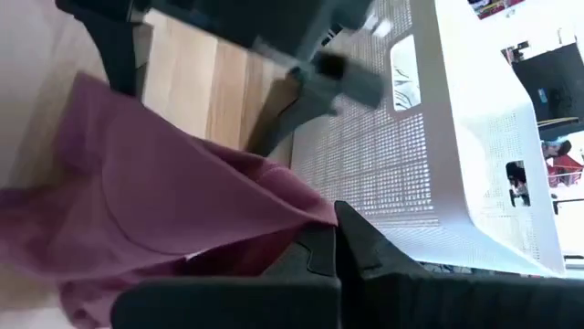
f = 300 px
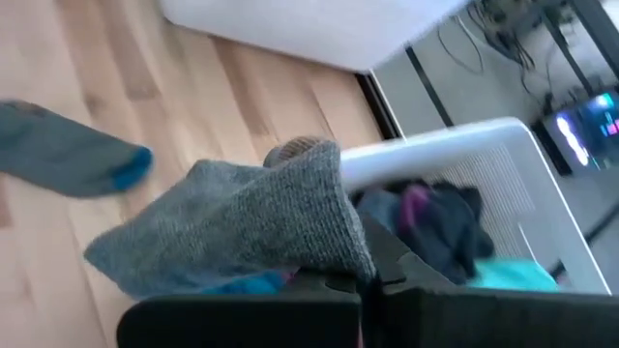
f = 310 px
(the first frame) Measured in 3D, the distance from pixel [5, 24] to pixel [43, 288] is 7 inches.
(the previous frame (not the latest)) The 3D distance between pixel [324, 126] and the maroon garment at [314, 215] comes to 11 inches.
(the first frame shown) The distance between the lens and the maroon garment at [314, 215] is 4 inches.
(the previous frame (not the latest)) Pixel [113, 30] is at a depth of 5 inches.
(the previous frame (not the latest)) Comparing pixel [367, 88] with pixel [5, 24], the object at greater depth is pixel [5, 24].
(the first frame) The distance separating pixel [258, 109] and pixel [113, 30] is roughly 10 inches.
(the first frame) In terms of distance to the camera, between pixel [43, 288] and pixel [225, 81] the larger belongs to pixel [225, 81].
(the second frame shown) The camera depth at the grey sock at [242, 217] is 4 inches.
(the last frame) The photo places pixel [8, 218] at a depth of 12 inches.
